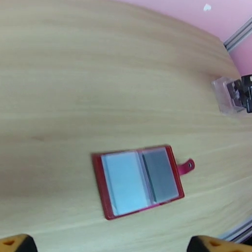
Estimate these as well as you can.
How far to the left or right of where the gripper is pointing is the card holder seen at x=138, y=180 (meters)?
0.047 m right to line up with the card holder seen at x=138, y=180.

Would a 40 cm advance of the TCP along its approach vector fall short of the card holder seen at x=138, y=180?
No.

